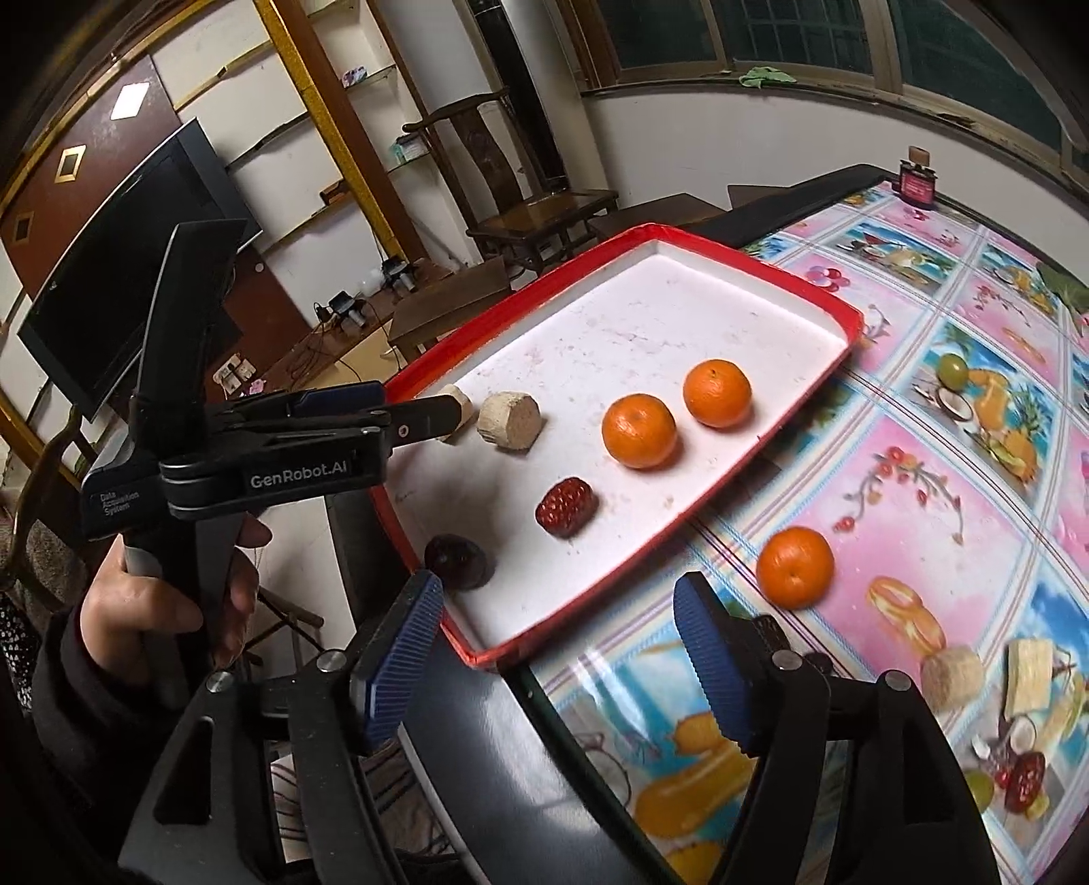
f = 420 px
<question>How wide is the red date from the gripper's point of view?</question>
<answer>About 30 mm across.</answer>
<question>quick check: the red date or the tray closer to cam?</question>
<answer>It's the red date.</answer>
